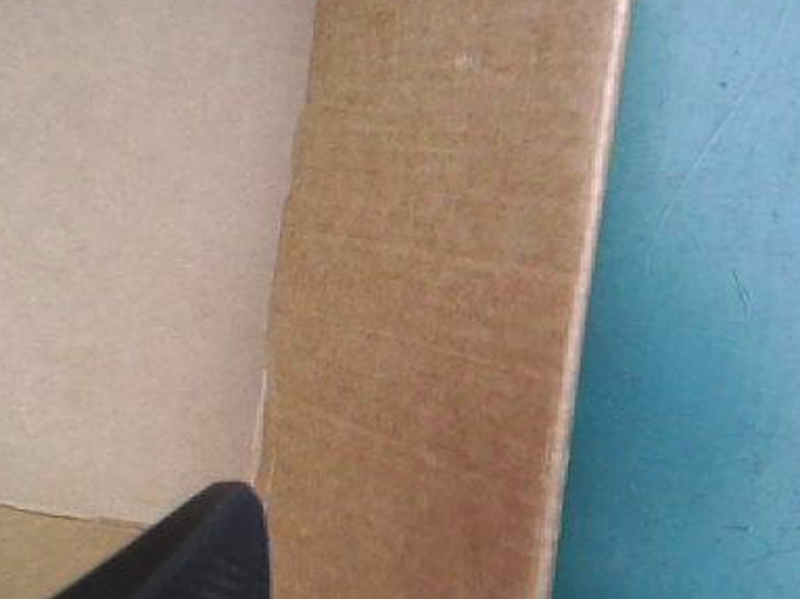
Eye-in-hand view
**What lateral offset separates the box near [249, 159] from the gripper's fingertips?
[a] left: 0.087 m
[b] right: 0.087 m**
[a] left: 0.087 m

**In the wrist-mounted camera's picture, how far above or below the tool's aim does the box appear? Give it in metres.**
Up: 0.005 m.

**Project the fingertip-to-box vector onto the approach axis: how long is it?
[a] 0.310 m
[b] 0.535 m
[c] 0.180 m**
[c] 0.180 m

